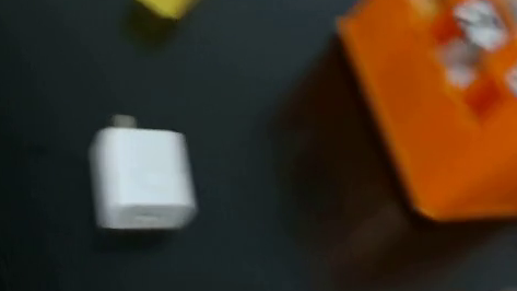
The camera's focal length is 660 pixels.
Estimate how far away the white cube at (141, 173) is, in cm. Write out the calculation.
Physical span ≈ 6.1 cm
Endpoints: (137, 129), (147, 229)
Span in the image = √((147 - 137)² + (229 - 129)²) = 100 px
Distance = focal length · physical span / span in the image = 660 · 6.1 / 100 = 40.3 cm
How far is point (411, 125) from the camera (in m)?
0.50
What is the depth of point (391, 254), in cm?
46.7
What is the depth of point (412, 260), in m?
0.47
